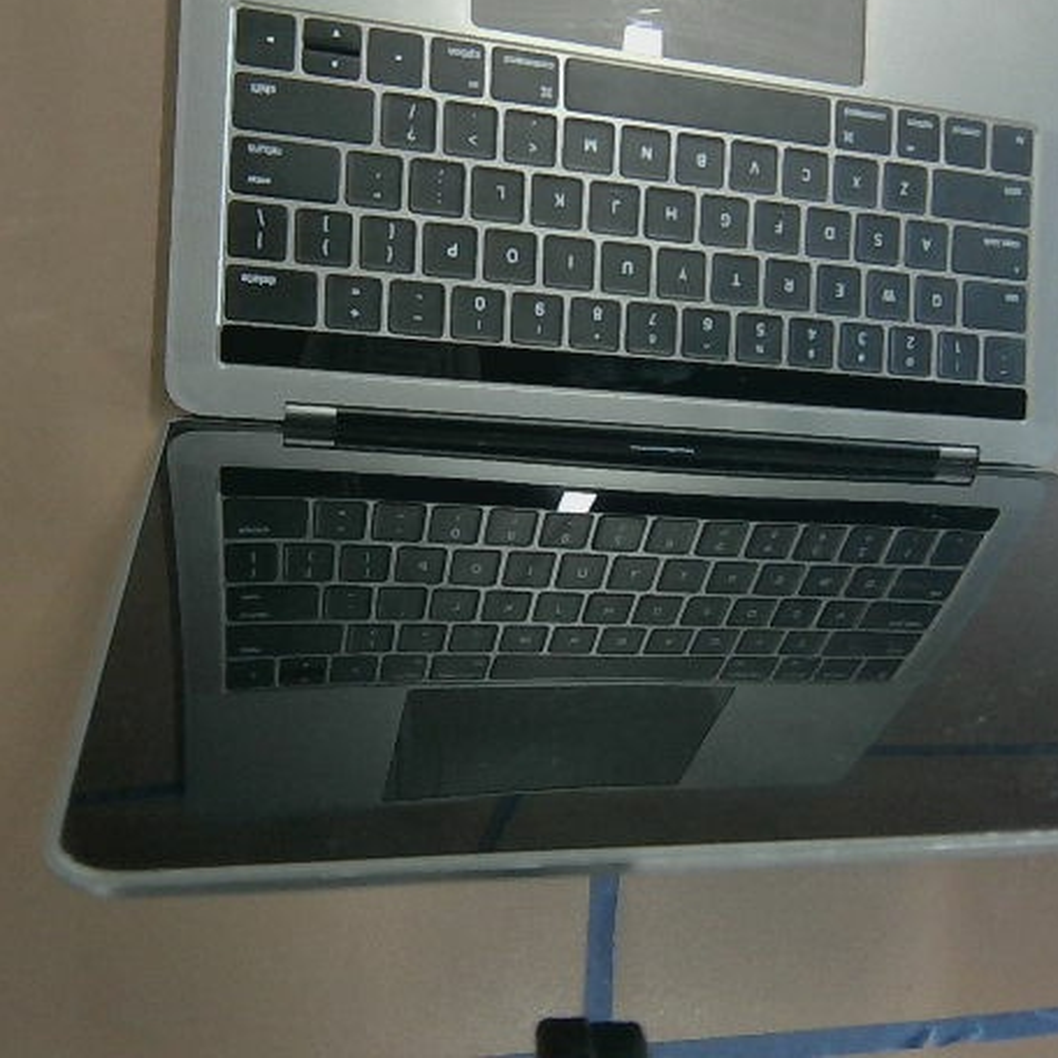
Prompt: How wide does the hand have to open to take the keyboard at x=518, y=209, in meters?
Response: Something like 0.102 m.

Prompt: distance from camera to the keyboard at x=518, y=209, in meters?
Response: About 0.334 m from the camera.

